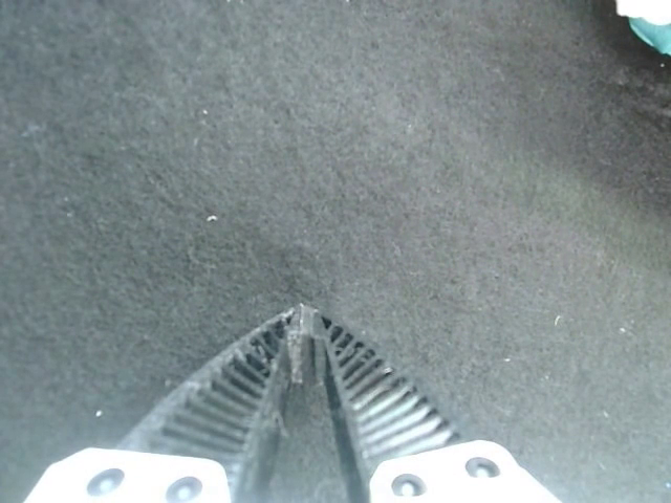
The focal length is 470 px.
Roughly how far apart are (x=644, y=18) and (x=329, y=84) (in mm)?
93

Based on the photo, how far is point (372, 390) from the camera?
9.4cm

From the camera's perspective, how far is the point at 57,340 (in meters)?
0.12

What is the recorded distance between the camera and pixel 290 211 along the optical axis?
130 mm

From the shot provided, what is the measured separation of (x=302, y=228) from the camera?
0.13 meters

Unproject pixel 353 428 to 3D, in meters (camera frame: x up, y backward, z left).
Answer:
(-0.033, -0.086, -0.004)

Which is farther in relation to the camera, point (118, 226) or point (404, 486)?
point (118, 226)

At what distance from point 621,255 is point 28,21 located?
0.18m

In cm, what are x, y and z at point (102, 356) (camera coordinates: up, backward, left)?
(-2.8, -12.1, 5.8)

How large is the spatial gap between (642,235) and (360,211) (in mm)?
88

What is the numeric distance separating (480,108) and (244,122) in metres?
0.07

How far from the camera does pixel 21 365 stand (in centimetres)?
11.8

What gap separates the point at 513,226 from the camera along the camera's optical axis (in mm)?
139

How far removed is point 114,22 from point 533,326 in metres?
0.14

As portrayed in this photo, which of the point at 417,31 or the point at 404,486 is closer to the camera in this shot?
the point at 404,486

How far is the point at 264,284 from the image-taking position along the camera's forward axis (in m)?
0.13

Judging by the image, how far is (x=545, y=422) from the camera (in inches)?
5.31

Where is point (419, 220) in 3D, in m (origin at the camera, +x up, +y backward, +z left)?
(0.007, -0.135, -0.025)

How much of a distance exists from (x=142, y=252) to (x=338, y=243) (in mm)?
52

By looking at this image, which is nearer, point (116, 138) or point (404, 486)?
point (404, 486)

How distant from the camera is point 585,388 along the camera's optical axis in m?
0.14
